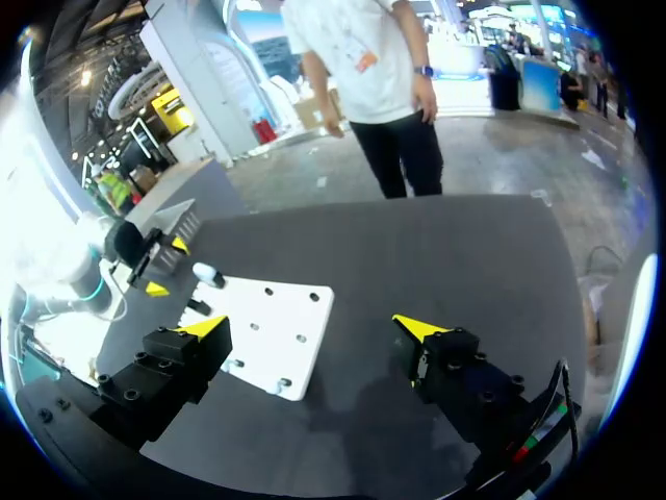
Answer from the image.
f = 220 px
How far back is the spot at (303, 111) relative to the spot at (313, 176), as seen by the camera? Answer in cm. A rough figure will do. Reply in plain English.

Roughly 59 centimetres farther from the camera.

Checking: how far is the spot at (139, 292) from my camera right now? Answer in cm. A rough figure will do. Reply in plain English.

I'd estimate 51 centimetres.

So how far away from us is the spot at (367, 234) in this picture? Answer in cm. A rough figure will do. Reply in plain English.

It's about 35 centimetres away.

Ranking the spot at (504, 301) and the spot at (215, 135) by distance from the camera, which comes out farther? Reply in plain English.

The spot at (215, 135) is deeper.

How far back from the lens is the spot at (377, 310)? Answer in cm. A rough figure will do. Reply in plain English.

The spot at (377, 310) sits about 26 centimetres away.

Find the distance between the spot at (303, 111) and the spot at (367, 234). Answer in cm. A rough figure will do. Reply in plain English.

I'd say 298 centimetres.

